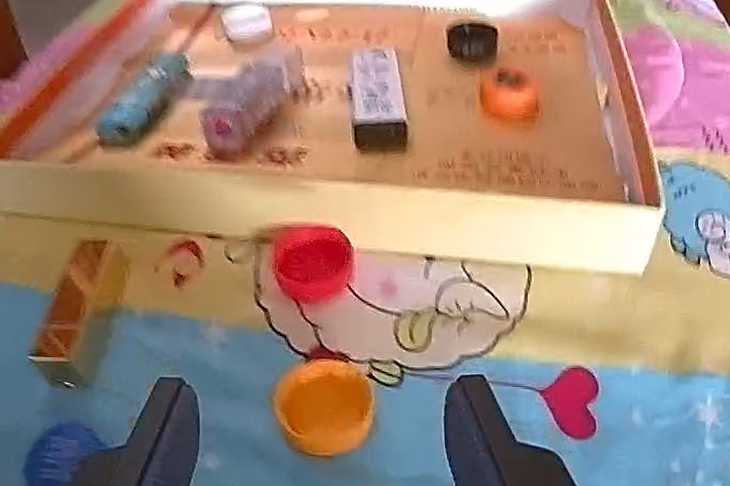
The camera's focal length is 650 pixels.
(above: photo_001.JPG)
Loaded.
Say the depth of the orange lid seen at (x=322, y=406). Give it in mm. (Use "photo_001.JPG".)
199

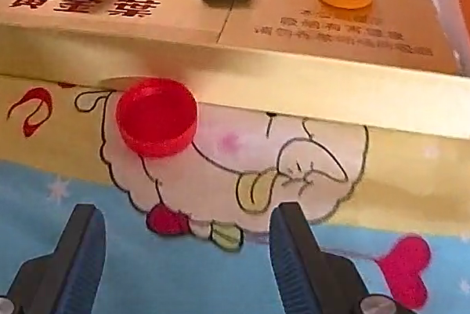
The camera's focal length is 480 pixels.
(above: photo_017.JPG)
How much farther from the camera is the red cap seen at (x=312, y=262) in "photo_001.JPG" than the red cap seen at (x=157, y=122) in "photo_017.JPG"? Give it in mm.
65

